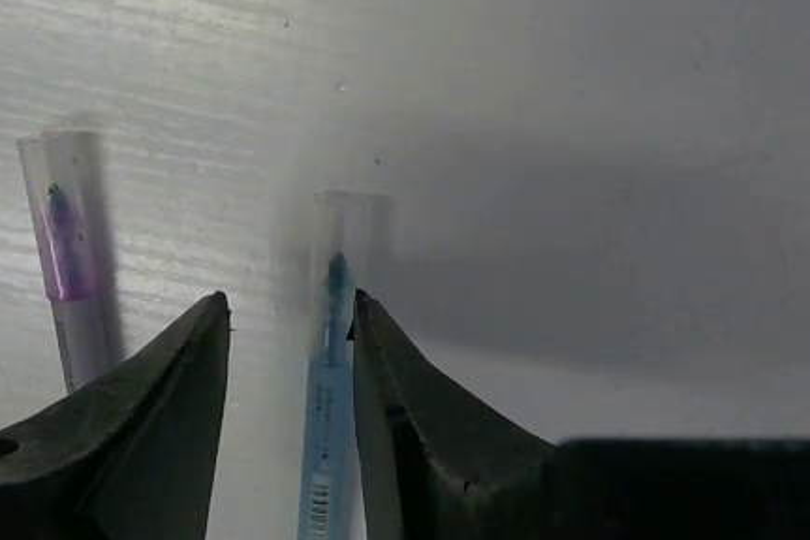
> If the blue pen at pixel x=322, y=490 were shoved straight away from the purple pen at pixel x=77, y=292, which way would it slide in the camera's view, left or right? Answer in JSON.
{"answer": "right"}
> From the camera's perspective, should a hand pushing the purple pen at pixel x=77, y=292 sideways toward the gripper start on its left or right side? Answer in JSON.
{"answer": "left"}
